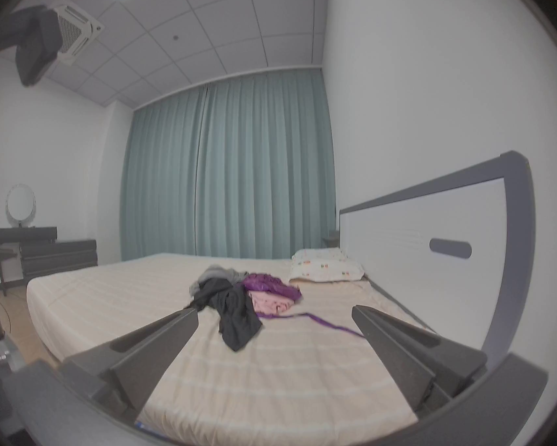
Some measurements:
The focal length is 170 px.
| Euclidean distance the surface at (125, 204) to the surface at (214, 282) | 273cm. |
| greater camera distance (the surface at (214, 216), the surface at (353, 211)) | The surface at (214, 216). |
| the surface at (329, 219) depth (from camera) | 187cm. |
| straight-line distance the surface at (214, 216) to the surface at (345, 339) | 190cm. |
